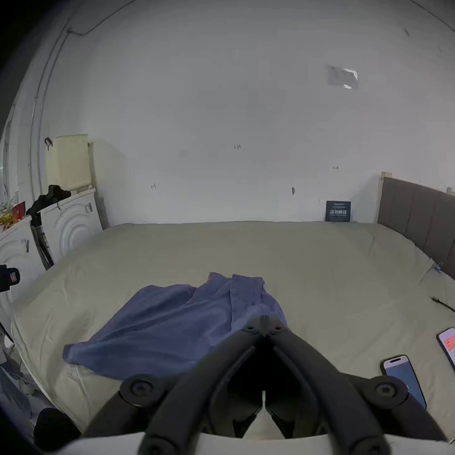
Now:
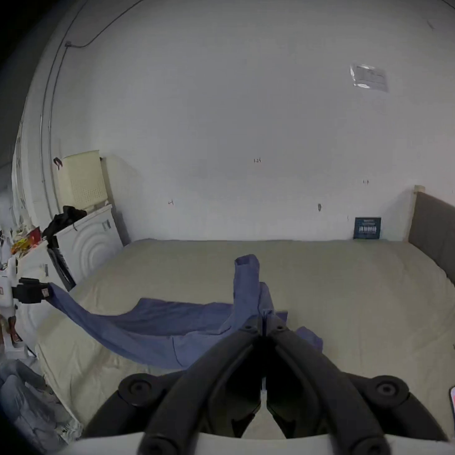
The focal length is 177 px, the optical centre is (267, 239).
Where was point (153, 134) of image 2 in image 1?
[142, 120]
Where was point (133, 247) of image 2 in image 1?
[111, 231]
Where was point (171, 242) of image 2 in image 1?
[150, 225]
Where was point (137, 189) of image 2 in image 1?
[120, 173]
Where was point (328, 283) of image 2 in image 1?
[301, 248]
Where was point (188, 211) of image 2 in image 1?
[169, 194]
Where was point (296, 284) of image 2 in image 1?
[270, 249]
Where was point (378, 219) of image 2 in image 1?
[348, 203]
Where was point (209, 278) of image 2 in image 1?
[188, 248]
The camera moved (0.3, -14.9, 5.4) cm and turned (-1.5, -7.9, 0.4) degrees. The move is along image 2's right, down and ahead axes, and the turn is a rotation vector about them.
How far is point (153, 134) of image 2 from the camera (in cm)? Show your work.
In image 1: (142, 120)
Lens distortion: too large to triangulate
Depth ≈ 89.6 cm
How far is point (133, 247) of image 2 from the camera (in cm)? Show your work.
In image 1: (111, 231)
Lens distortion: too large to triangulate
Depth ≈ 109.5 cm
